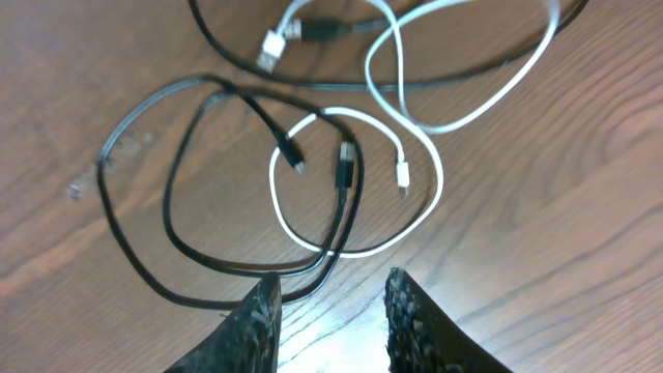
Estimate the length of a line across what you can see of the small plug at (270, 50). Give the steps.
True size ≈ 2.8 cm
Opposite edges: (262, 68), (279, 34)
Size in the image = √((279 − 262)² + (68 − 34)²) = 38 px
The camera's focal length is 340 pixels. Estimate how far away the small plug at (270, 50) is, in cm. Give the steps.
Depth = focal length × true size / size in the image = 340 × 2.8 / 38 = 25.1 cm
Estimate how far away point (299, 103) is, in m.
0.257
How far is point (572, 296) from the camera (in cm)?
25.9
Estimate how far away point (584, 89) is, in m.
0.254
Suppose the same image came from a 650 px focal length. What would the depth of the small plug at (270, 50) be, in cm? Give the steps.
Depth = focal length × true size / size in the image = 650 × 2.8 / 38 = 47.9 cm
